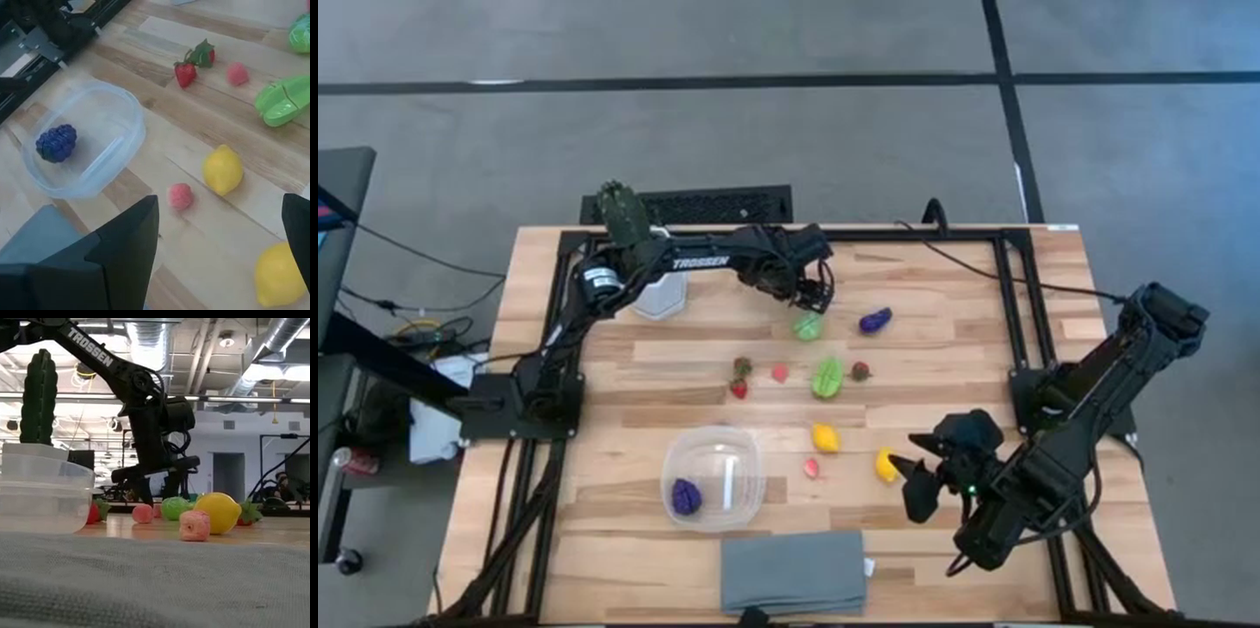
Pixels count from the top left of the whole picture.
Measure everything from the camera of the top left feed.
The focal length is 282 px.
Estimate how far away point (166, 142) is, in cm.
38.1
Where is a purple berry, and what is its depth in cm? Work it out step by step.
Position in the image: (57, 143)
Opposite edges: (41, 157), (75, 128)
Size in the image = √((75 − 41)² + (157 − 128)²) = 45 px
Physical size ≈ 6.2 cm
Distance from the camera = focal length × physical size / size in the image = 282 × 6.2 / 45 = 38.9 cm
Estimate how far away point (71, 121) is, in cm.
46.4
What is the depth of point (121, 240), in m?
0.069
